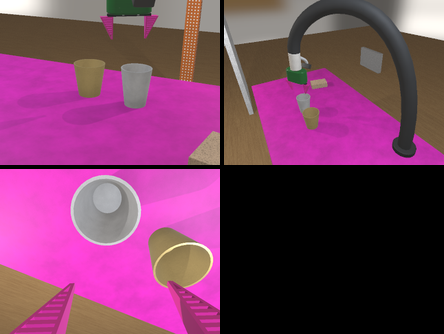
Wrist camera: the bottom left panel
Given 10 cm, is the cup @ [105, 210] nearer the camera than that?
no
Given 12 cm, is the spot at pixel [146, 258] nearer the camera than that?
no
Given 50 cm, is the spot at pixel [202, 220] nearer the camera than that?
yes
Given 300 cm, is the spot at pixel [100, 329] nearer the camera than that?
yes
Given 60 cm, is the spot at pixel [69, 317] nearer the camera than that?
no
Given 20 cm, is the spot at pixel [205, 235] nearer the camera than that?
no
